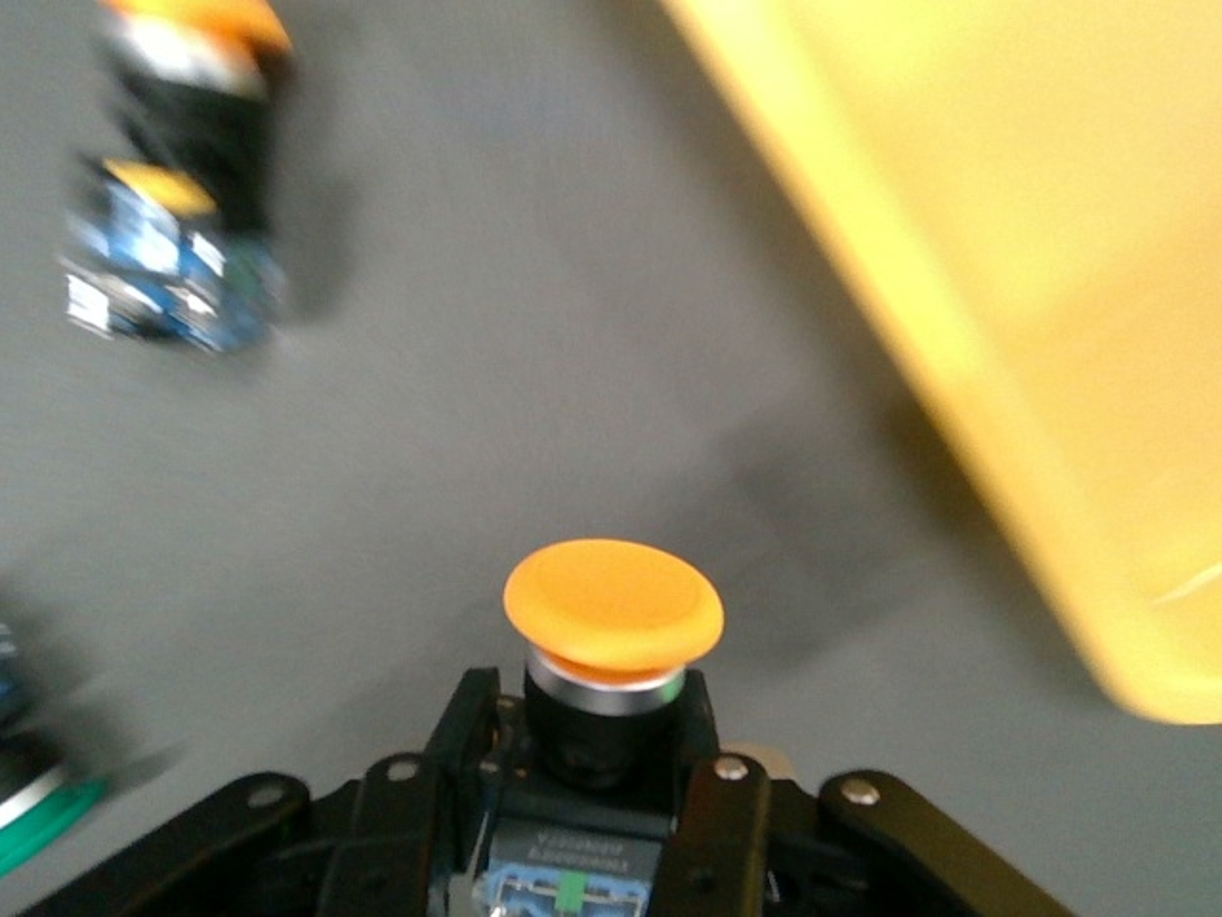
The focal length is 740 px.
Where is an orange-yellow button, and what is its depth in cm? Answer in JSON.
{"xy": [608, 606], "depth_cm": 12.3}
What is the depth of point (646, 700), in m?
0.120
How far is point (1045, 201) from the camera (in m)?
0.195
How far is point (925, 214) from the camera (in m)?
0.194
